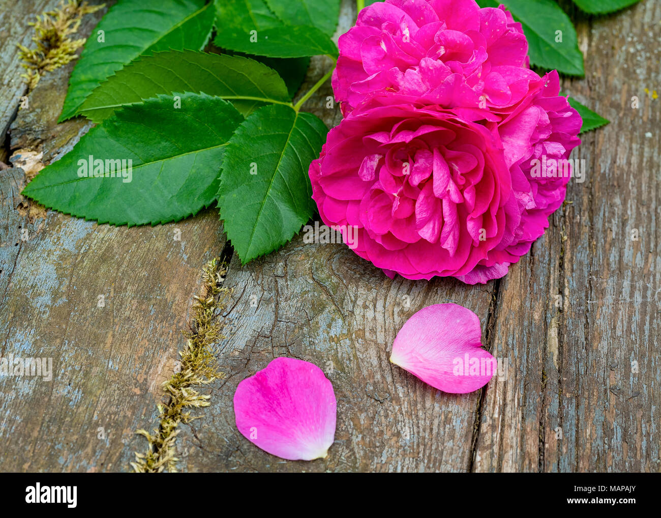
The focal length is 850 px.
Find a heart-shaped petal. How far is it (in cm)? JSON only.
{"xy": [444, 348], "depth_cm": 24.3}
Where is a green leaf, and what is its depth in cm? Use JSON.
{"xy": [154, 165], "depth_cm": 26.7}
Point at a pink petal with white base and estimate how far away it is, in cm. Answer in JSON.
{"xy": [288, 409], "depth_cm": 23.2}
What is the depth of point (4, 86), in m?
0.301
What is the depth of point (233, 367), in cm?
24.4
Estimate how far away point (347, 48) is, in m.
0.246
